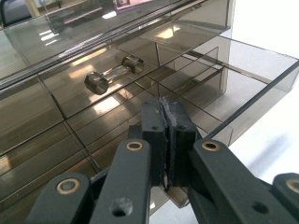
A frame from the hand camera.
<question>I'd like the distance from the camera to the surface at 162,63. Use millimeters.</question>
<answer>Looks like 142 mm.</answer>
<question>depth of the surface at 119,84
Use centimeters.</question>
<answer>I'd estimate 12.1 cm.</answer>
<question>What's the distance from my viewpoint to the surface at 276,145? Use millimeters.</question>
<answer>That's 166 mm.</answer>
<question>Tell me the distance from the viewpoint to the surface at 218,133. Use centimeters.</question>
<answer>The camera is 9.0 cm from the surface at 218,133.</answer>
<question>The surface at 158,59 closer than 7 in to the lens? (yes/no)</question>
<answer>Yes</answer>
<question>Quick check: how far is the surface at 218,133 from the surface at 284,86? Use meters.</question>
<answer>About 0.082 m, straight-line.</answer>
